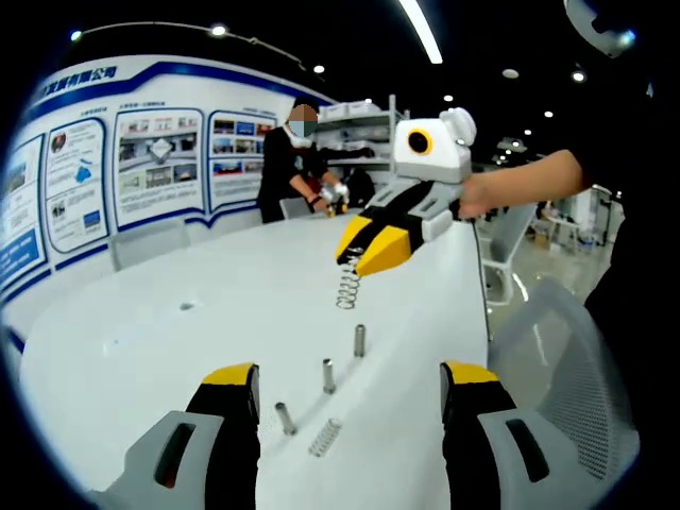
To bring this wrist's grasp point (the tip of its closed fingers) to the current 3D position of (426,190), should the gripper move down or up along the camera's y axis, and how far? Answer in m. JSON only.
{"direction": "up", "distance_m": 0.132}

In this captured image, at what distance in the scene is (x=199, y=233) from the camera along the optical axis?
6.287ft

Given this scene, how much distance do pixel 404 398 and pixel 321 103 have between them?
12.396 ft

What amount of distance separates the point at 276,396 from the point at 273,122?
2931mm

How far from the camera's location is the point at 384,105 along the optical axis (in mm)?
3547

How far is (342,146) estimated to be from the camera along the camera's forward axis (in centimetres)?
254.3

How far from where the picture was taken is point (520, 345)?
0.830 ft

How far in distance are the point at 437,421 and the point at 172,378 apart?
1.256 ft

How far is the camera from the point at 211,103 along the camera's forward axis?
5.159ft

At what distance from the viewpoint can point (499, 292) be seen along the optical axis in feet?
3.357

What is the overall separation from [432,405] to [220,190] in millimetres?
2465

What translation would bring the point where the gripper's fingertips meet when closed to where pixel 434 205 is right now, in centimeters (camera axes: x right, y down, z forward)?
(7.4, -10.7, 6.9)

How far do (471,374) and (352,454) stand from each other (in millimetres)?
190

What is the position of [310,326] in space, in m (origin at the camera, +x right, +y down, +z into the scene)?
(-0.066, 0.124, 0.405)

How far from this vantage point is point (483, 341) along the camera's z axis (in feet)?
1.124

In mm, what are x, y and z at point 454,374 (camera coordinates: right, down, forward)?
(50, 53, 86)

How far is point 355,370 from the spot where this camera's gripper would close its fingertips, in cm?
21.7

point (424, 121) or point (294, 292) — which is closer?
point (424, 121)

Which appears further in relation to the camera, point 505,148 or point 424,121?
point 505,148

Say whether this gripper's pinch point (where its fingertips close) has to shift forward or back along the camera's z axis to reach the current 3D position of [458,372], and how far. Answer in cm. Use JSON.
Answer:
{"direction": "back", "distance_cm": 2.9}

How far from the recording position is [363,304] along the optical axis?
0.483 m

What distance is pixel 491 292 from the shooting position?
103.1 centimetres

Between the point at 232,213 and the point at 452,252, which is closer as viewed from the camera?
the point at 452,252

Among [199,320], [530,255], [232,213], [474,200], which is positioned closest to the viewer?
[474,200]

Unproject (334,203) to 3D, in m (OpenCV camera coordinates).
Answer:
(-0.085, -0.412, 1.597)

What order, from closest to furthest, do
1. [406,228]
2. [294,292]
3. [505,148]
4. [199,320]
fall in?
[406,228] < [199,320] < [294,292] < [505,148]

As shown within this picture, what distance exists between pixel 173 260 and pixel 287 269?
0.516m
